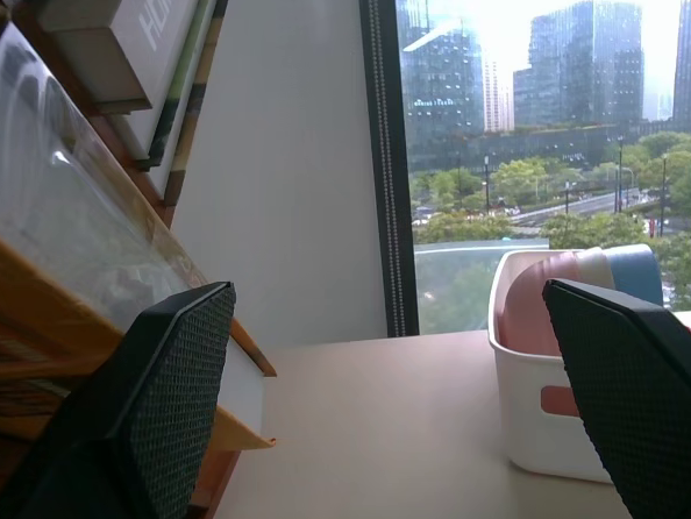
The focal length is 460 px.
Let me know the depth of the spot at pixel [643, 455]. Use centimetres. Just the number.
6.8
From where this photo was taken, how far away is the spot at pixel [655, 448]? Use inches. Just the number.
2.6
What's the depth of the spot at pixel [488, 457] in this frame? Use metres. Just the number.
0.322
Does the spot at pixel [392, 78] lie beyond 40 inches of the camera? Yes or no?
No
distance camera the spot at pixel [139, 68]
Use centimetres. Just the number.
17.3
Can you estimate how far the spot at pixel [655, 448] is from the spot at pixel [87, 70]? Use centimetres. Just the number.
19.6
